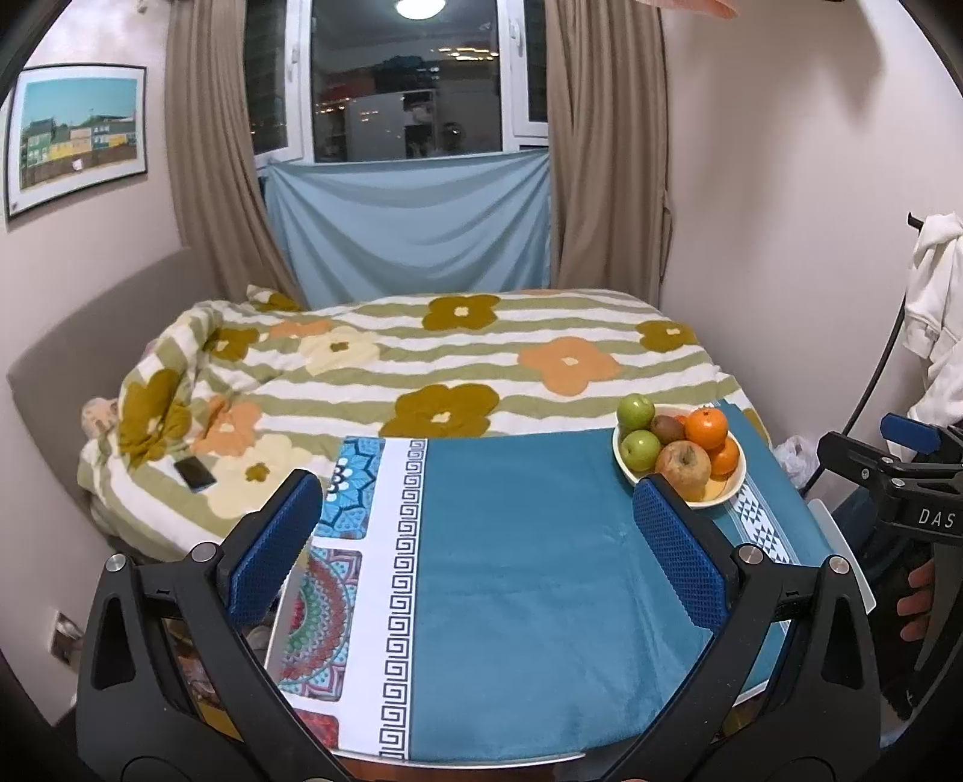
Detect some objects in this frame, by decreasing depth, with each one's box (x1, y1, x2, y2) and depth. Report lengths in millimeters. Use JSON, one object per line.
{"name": "light blue cloth", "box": [265, 150, 550, 309], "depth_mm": 1529}
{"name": "beige curtain", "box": [546, 0, 670, 306], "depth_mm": 1169}
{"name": "floral striped blanket", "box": [78, 288, 758, 559], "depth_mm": 913}
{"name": "black smartphone", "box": [175, 457, 217, 492], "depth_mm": 667}
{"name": "green apple", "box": [617, 393, 655, 434], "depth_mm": 454}
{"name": "brown kiwi", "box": [650, 415, 686, 446], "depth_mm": 430}
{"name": "green apple", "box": [619, 430, 662, 473], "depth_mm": 425}
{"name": "orange fruit", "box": [708, 437, 740, 479], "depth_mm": 399}
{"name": "orange fruit", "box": [685, 407, 728, 451], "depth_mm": 398}
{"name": "fruit bowl", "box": [612, 404, 746, 509], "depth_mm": 395}
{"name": "light blue cloth", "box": [410, 406, 831, 762], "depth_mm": 291}

